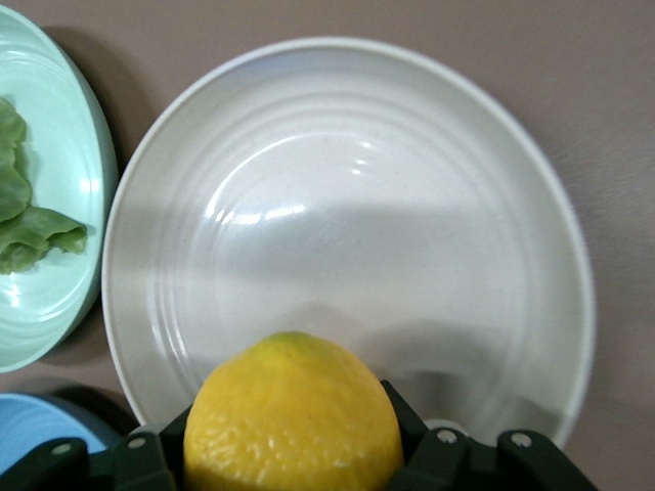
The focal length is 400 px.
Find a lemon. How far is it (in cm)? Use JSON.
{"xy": [292, 414], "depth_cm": 10.2}
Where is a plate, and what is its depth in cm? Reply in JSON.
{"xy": [333, 188], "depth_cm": 17.0}
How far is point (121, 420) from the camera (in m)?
0.231
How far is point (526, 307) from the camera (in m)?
0.146
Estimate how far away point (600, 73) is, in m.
0.139
